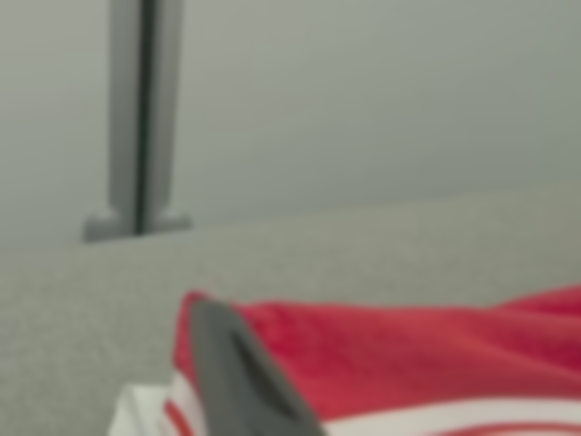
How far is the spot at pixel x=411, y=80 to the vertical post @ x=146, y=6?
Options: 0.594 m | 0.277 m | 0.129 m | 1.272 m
0.277 m
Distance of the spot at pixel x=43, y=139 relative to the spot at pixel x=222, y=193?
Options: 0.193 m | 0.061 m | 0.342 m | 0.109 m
0.193 m
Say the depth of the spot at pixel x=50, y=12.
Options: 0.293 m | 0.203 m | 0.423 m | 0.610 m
0.610 m
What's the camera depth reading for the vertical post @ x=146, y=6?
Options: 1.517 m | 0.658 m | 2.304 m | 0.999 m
0.658 m
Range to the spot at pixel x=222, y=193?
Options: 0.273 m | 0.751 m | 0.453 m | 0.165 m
0.751 m
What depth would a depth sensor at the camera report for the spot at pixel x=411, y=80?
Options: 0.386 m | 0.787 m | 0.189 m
0.787 m
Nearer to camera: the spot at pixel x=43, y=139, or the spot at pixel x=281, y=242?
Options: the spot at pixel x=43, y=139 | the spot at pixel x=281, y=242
the spot at pixel x=281, y=242
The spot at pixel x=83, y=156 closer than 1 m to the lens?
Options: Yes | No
Yes
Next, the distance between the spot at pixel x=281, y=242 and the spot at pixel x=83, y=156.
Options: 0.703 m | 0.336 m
0.336 m
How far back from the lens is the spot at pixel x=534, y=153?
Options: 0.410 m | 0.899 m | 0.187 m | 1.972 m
0.899 m
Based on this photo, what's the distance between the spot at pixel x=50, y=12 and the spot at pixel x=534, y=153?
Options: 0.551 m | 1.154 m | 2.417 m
0.551 m
